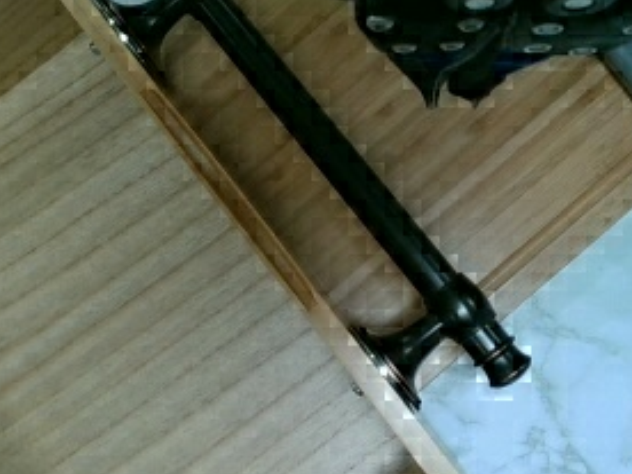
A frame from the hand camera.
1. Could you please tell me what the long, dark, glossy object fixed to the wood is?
A black bar handle
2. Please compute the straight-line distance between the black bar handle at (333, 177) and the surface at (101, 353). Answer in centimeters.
~18.4 centimetres.
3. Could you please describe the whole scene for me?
A glossy black bar handle runs diagonally across the view, mounted on the edge of a wooden piece. Light brown wood with visible grain fills much of the picture, and a pale, marble-patterned surface shows at the lower right. Part of a dark device with metal fasteners is visible at the top right.
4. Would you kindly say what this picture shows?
A black bar handle is attached to the edge of a wooden piece, with a pale marbled surface at the lower right.
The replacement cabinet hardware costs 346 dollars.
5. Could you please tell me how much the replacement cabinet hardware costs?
It costs 346 dollars.
